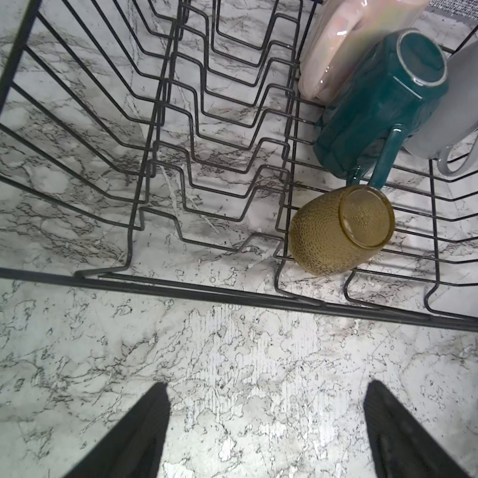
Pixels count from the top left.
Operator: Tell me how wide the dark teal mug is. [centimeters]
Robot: 7.0 cm.
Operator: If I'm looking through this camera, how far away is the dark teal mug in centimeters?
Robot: 20.8 cm.
